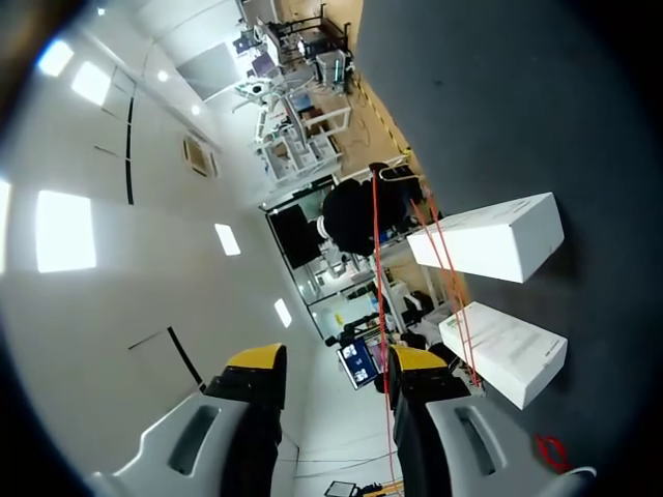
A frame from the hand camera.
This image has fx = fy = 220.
Which sits closer to the camera, the point at (x=494, y=269) or the point at (x=287, y=291), in this frame? Use a full sentence.
Looking at the point at (x=494, y=269) and the point at (x=287, y=291), what sits nearer the lens is the point at (x=494, y=269).
Tell me which of the point at (x=493, y=109) and the point at (x=371, y=399) sits nearer to the lens. Use a full sentence.
In the depth comparison of the point at (x=493, y=109) and the point at (x=371, y=399), the closer one is the point at (x=493, y=109).
What's nearer the camera in this picture, the point at (x=170, y=213) or the point at (x=461, y=224)? Use a full sentence.
Between the point at (x=170, y=213) and the point at (x=461, y=224), the one that comes first in depth is the point at (x=461, y=224).
Along the viewing direction, how far away is the point at (x=384, y=293)? Use a full sentence.
Along the camera's viewing axis, the point at (x=384, y=293) is 1.94m out.
Judging from the image, how far is the point at (x=494, y=269) from the point at (x=384, y=293)? Use a full sentence.
The point at (x=494, y=269) and the point at (x=384, y=293) are 1.80m apart.
